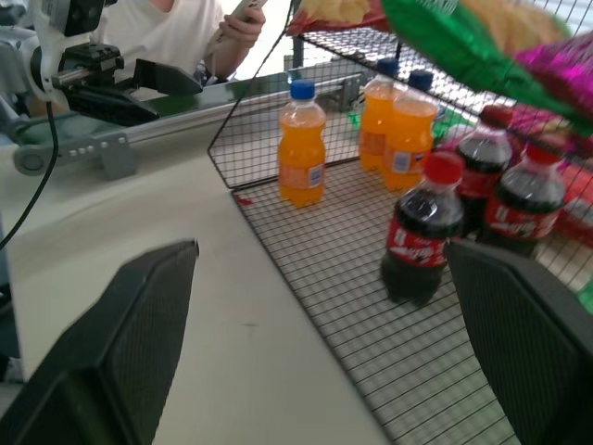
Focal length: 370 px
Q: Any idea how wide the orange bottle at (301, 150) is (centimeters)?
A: 5.3 cm
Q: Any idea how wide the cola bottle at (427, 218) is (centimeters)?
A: 5.9 cm
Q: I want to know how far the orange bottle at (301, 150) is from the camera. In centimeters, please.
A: Its depth is about 45.0 cm.
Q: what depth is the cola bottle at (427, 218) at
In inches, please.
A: It's roughly 12.3 in from the lens.
